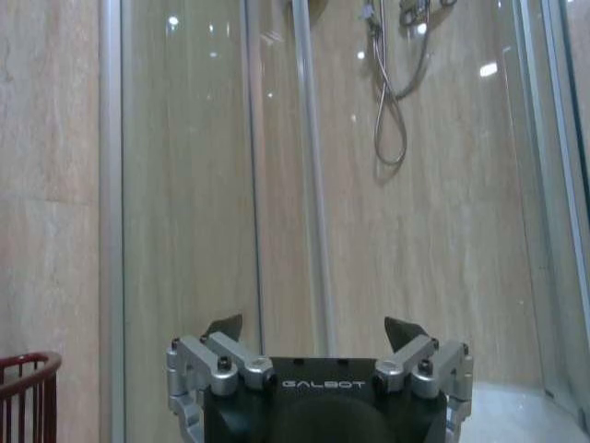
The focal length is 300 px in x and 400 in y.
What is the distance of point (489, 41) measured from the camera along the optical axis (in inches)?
40.29

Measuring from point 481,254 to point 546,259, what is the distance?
0.645ft

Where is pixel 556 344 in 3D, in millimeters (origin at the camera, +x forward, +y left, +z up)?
(767, -660, -229)

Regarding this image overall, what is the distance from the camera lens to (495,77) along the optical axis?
1005 mm

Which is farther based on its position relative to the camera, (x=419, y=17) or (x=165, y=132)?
(x=419, y=17)

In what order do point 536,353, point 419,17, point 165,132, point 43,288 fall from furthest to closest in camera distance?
point 419,17 > point 536,353 > point 165,132 > point 43,288

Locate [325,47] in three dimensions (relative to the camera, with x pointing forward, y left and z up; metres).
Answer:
(1.332, -0.119, 0.592)

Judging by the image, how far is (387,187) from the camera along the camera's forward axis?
1.151 meters

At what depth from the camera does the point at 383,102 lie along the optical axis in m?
1.187

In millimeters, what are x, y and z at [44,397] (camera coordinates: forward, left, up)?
(362, 307, -155)

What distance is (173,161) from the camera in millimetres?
696

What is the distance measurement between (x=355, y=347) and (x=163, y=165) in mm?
844

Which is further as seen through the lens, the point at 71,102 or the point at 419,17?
the point at 419,17

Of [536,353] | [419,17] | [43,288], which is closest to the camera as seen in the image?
[43,288]

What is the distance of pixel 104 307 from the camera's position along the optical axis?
1.919 ft

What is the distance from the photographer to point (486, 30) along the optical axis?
103.1 cm

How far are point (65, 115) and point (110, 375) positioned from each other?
14.94 inches

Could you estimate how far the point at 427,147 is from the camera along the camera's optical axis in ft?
3.587

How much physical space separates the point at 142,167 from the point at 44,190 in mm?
168

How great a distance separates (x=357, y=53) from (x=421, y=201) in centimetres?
54.5

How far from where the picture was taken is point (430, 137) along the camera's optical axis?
3.583 feet

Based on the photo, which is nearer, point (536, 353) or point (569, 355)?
point (569, 355)

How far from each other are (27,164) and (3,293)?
0.162 meters
